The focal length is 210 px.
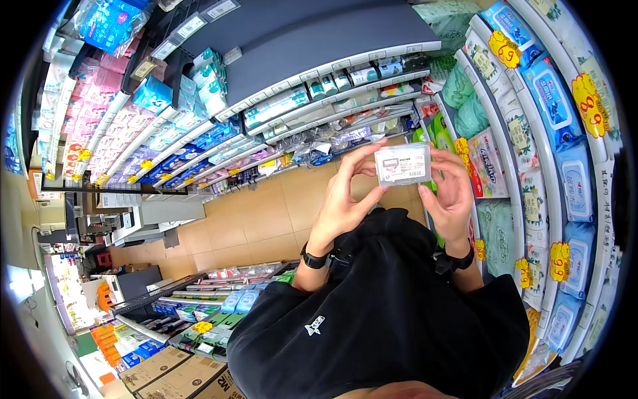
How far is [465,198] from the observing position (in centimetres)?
23.3

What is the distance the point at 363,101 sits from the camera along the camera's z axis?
918 millimetres

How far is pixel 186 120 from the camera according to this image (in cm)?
62.5

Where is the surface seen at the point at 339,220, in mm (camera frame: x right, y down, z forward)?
(37, 33, 307)

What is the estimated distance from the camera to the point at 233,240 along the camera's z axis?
6.168 ft

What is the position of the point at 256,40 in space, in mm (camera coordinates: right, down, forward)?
(-243, -653, 635)

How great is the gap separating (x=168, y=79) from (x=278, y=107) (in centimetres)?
48.0

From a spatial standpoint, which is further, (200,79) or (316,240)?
(200,79)

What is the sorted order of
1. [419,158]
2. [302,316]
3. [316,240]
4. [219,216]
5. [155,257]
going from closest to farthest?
[419,158]
[302,316]
[316,240]
[219,216]
[155,257]

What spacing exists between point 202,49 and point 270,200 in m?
1.369

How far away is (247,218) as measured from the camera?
181.2 centimetres

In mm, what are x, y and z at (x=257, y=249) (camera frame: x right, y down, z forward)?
(-535, 477, 1835)

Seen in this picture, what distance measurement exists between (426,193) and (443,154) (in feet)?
0.201

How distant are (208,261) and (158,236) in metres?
0.923

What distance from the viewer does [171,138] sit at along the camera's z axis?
27.22 inches

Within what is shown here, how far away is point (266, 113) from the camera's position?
81.8 cm

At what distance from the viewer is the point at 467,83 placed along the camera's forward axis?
1.616 feet

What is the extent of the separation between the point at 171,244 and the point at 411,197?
108.18 inches

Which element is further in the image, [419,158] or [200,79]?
[200,79]

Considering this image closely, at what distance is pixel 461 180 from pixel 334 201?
0.608 feet

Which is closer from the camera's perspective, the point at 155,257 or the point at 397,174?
the point at 397,174

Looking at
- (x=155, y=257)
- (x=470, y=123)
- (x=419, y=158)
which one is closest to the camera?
(x=419, y=158)

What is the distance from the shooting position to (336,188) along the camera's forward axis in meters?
0.287
